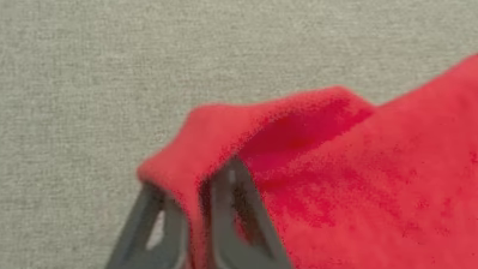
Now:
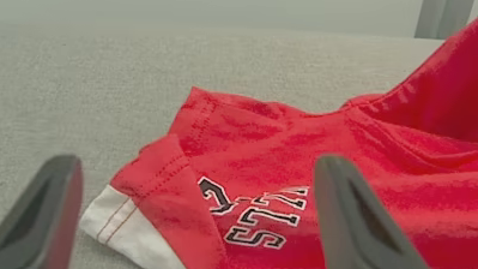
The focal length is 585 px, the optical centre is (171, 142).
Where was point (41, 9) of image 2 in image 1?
out of view
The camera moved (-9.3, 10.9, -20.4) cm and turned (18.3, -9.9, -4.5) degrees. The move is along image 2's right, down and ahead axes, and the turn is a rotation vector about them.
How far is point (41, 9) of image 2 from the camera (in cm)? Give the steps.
Match in image 1: out of view, so can't triangulate
Depth by eye ≈ 87.4 cm
